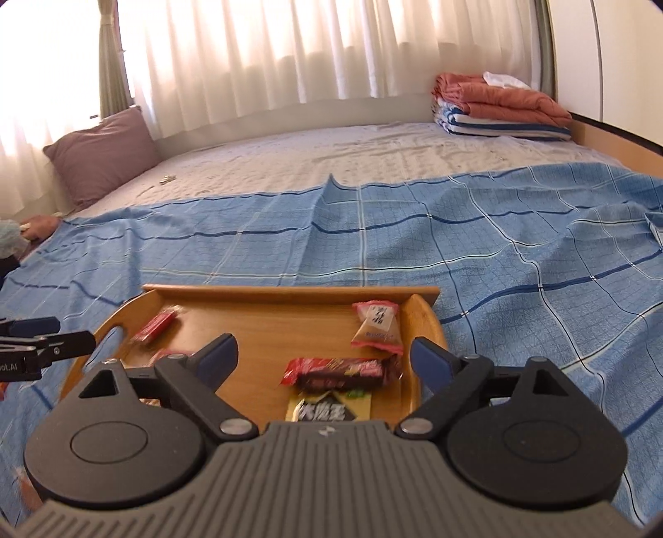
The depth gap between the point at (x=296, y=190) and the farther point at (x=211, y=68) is 586 millimeters.
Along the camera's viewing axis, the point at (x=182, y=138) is 1506 millimeters out.
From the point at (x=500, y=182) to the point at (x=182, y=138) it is 1610 millimeters.
